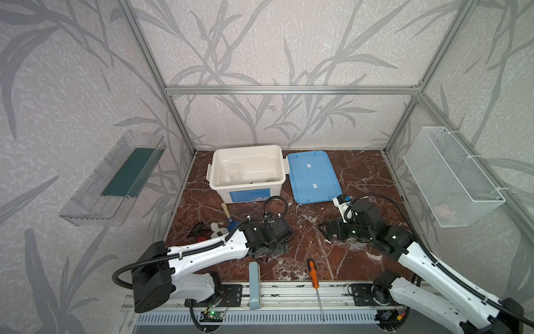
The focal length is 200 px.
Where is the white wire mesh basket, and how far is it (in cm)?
(462, 195), 62.4 cm
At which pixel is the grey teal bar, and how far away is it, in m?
(254, 267), 0.761 m
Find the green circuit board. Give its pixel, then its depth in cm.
(205, 316), 72.1 cm
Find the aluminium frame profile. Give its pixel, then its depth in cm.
(172, 90), 95.7 cm
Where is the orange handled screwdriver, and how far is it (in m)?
(312, 266), 0.792 m
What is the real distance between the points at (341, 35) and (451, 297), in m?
0.901
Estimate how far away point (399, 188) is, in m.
1.096
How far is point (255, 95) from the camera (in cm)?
101.3
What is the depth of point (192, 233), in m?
0.880
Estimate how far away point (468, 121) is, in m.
0.753
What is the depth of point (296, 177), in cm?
110.1
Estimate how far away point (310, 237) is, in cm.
89.5
